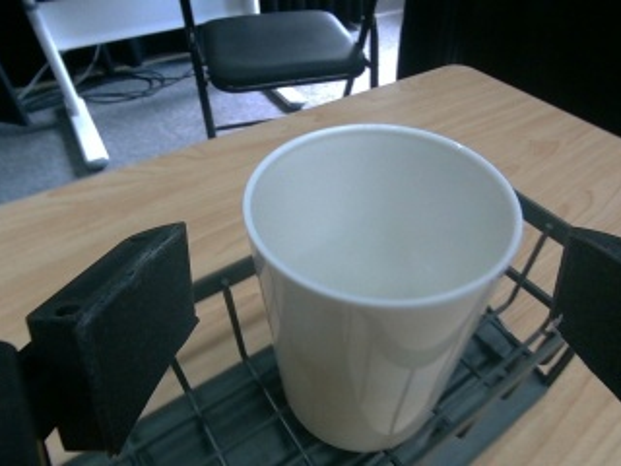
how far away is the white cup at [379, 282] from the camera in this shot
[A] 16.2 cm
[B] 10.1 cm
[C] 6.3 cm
[A]
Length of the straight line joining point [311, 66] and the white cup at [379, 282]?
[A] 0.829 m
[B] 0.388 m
[A]
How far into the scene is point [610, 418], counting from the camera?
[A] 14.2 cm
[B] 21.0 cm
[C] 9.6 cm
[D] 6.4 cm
[B]
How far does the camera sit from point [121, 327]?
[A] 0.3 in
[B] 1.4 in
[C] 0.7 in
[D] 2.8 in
[D]
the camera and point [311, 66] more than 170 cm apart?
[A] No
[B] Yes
[A]
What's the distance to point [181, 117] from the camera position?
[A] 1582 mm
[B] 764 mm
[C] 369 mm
[A]
